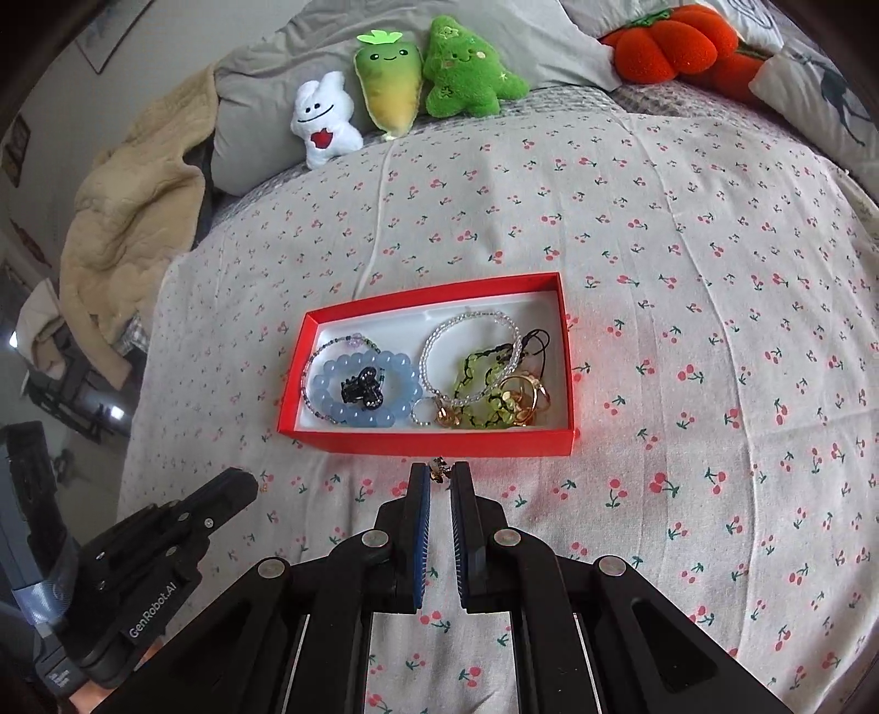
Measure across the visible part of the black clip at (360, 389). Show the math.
Physical size ≈ 2.4 cm
Edge pixels: (341, 395), (380, 385)
Size in pixels = √((380 - 341)² + (395 - 385)²) = 40 px
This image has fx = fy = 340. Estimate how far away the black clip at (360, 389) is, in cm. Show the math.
Depth = focal length · physical size / size in pixels = 340 · 2.4 / 40 = 20.4 cm
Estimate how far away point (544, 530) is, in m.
0.17
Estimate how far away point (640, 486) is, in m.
0.16
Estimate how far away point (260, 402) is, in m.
0.28
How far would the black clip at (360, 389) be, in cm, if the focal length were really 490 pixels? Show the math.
Depth = focal length · physical size / size in pixels = 490 · 2.4 / 40 = 29.4 cm
